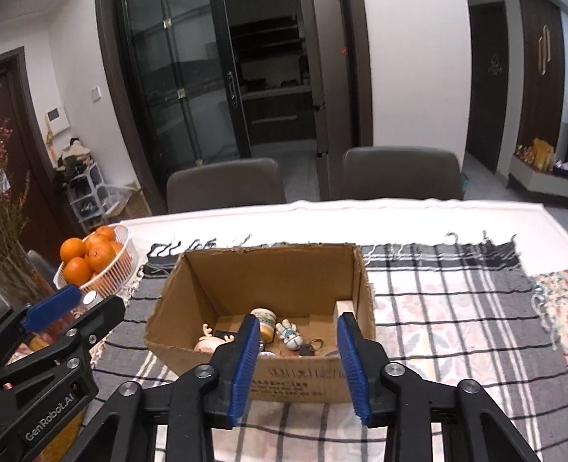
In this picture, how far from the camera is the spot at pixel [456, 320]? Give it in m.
0.338 m
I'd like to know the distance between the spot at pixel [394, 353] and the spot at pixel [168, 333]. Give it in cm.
30.8 cm
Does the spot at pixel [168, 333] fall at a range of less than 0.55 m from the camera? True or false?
true
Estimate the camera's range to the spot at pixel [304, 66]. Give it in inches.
118.4 in
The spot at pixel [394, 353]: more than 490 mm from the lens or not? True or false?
false
